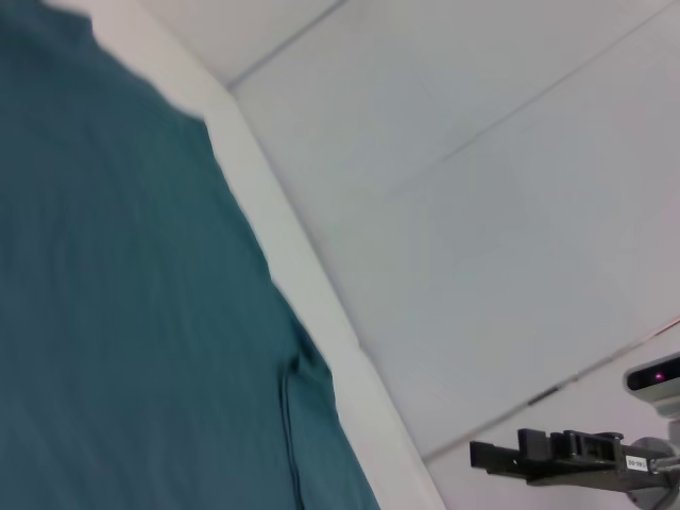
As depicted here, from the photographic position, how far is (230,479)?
1.304 feet

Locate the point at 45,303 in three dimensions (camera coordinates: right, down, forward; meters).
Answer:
(-0.148, 0.023, 0.337)

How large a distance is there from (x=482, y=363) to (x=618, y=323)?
17.6 centimetres

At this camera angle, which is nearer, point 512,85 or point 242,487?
point 242,487

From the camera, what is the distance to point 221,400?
44.7 cm

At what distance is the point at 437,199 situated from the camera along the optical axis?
0.966 metres

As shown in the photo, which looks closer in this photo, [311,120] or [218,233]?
[218,233]

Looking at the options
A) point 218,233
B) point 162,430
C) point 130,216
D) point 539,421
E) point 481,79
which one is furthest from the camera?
point 481,79

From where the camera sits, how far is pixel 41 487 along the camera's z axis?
10.38 inches

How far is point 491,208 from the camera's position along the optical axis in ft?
3.031

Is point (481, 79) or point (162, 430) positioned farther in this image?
point (481, 79)

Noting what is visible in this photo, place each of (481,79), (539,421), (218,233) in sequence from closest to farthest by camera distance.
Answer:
1. (218,233)
2. (539,421)
3. (481,79)

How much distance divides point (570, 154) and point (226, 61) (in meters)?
0.599

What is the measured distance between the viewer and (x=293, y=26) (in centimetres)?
114.1

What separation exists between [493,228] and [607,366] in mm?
235

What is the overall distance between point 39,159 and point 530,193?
0.668m

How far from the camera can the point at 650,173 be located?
83.8 cm

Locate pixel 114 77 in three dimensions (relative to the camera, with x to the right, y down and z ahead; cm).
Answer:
(-20.1, -16.8, 60.1)

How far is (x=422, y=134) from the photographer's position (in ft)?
3.297

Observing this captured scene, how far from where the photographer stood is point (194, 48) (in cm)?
108.2

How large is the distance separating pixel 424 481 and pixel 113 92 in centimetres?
57.7

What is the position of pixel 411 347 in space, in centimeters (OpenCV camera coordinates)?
(11.2, 12.6, 91.8)

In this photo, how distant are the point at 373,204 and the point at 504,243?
21.6cm
